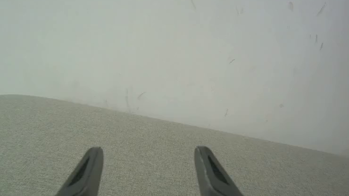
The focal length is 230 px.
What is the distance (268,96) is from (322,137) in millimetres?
198

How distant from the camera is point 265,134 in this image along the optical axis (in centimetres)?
63.7

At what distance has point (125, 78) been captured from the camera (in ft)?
2.004

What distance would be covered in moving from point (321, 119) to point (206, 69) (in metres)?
0.325

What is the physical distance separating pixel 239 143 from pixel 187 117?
22.4cm

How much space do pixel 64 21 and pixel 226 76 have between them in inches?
16.26

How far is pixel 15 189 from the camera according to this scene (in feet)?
0.756

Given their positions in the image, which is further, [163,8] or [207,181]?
[163,8]

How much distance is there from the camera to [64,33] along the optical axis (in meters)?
0.580

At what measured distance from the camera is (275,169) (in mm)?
367

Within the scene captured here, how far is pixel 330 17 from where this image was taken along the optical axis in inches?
20.86

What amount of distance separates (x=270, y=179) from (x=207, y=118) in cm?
31.1

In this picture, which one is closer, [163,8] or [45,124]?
[45,124]

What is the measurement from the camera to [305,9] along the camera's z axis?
52.8cm

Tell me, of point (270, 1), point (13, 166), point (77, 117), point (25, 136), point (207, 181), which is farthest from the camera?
point (270, 1)

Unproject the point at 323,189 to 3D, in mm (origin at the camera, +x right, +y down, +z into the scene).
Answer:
(223, 137, 337)

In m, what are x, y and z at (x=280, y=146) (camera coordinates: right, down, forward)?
(0.210, 0.096, 0.461)

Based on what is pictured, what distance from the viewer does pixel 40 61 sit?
2.005ft

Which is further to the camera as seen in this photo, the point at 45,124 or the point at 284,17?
the point at 284,17

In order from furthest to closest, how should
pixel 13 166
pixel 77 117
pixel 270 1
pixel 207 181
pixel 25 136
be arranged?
1. pixel 270 1
2. pixel 77 117
3. pixel 25 136
4. pixel 13 166
5. pixel 207 181

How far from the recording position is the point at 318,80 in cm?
57.6

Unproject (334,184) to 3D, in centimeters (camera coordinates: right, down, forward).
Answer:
(25.5, 13.7, 36.0)

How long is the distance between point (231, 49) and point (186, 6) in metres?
0.138
